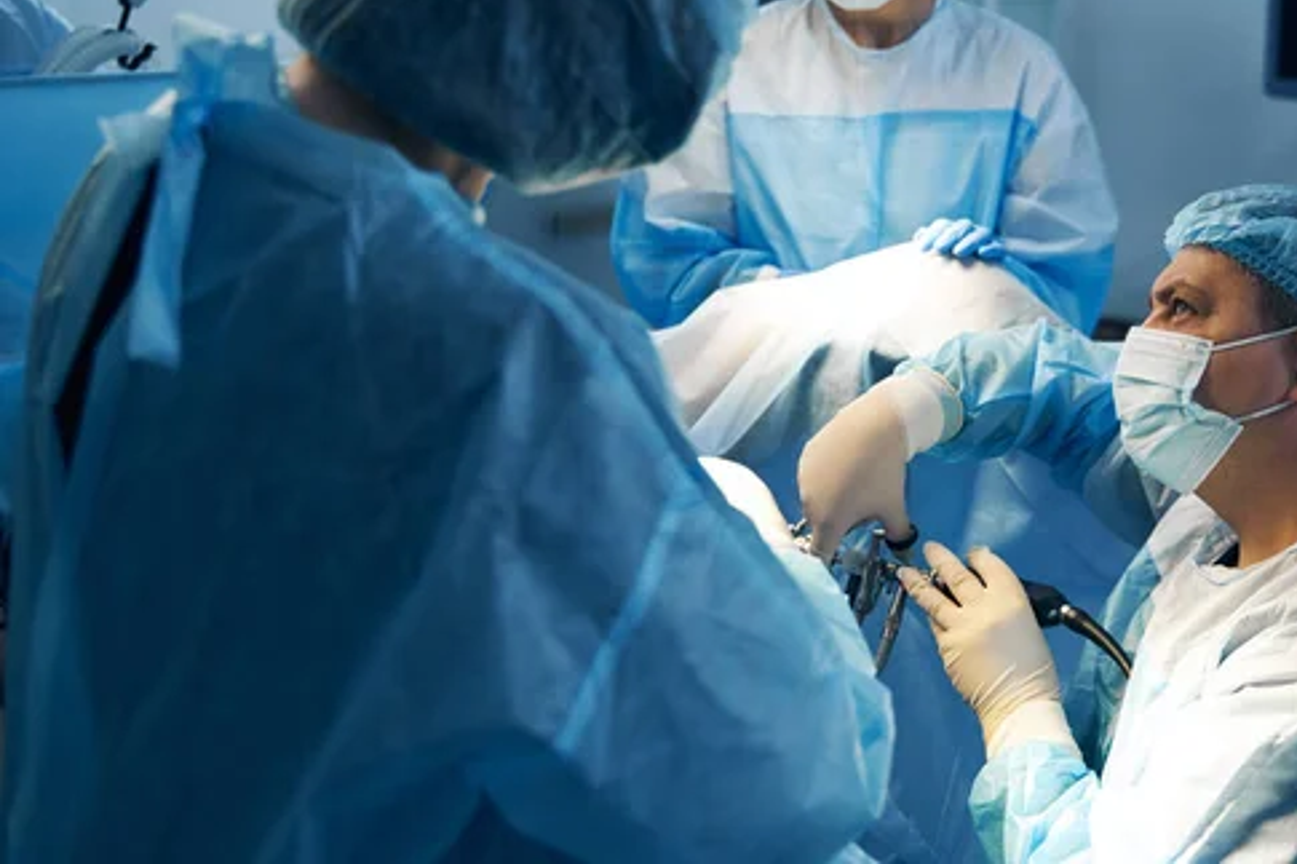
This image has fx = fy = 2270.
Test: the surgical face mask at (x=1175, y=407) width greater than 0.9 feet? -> no
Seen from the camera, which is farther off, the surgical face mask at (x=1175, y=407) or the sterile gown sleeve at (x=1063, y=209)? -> the sterile gown sleeve
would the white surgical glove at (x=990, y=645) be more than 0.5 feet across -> no
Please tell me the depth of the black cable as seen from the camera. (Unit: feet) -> roughly 6.8 feet
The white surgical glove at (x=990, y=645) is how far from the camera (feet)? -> roughly 6.6 feet
